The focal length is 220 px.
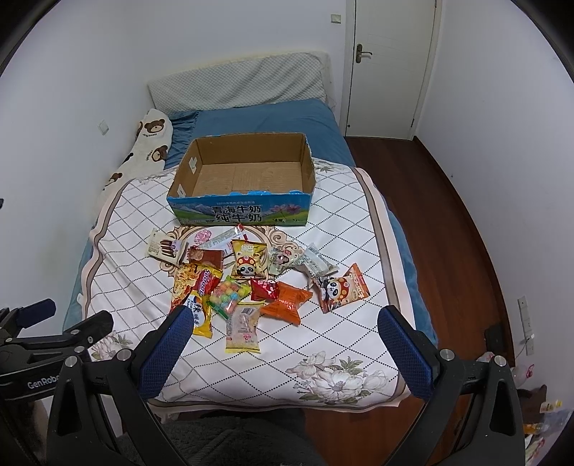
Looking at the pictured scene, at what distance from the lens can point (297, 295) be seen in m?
0.468

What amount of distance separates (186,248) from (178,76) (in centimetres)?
176.4

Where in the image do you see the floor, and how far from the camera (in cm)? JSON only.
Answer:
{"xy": [448, 222], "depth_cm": 150.4}

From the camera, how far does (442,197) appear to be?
164.2 cm

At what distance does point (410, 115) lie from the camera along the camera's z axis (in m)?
1.803

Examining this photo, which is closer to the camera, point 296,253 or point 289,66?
point 296,253

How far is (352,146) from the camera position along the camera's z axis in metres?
1.974

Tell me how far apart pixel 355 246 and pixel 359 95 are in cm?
187.6

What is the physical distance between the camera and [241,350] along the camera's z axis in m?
0.404

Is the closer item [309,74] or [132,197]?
[132,197]

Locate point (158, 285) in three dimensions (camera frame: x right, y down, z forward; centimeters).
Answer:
(-33.1, 11.0, 49.8)

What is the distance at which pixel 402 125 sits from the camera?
1922 millimetres

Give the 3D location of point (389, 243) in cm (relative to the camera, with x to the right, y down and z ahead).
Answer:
(25.8, 0.0, 51.0)

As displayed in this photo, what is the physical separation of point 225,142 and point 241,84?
1362 mm

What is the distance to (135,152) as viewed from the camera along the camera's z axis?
123.4cm

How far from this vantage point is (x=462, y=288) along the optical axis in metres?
1.216

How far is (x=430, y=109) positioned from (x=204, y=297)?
8.152 feet

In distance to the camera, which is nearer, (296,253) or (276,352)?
(276,352)
